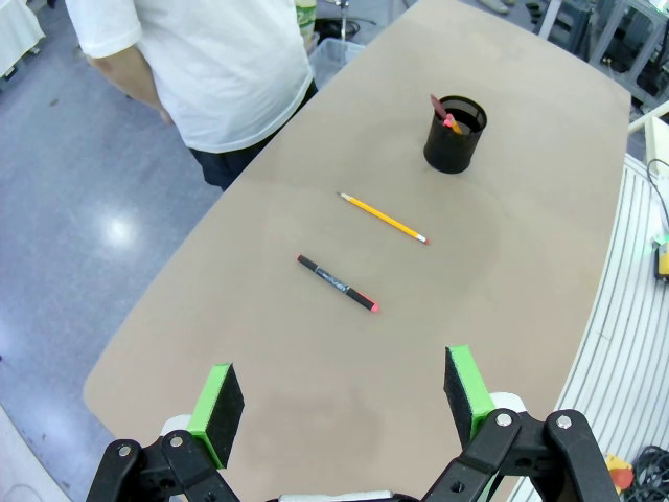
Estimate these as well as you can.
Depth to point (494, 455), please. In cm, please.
Roughly 8.3cm.
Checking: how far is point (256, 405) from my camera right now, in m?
Roughly 0.468m.
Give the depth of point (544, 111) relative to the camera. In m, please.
Roughly 0.653m.
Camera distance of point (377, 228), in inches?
Roughly 22.0in.
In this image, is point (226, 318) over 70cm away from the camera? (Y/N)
N.
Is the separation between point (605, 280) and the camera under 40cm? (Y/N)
N.
